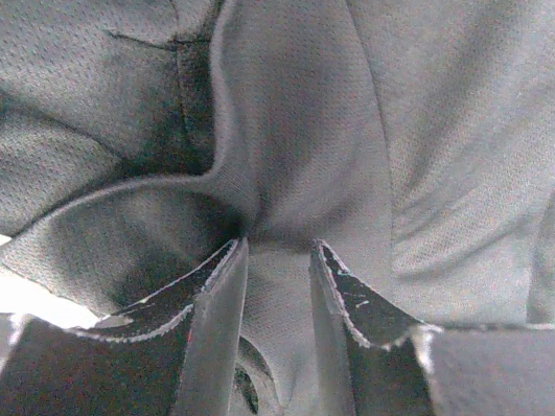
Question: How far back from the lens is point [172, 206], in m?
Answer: 0.136 metres.

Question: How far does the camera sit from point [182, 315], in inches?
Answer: 3.1 inches.

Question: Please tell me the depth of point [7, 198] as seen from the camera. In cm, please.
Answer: 11.5 centimetres.

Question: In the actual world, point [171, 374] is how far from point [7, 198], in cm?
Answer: 8.4 centimetres.

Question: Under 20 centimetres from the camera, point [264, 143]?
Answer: Yes.

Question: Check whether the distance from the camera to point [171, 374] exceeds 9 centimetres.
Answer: No.

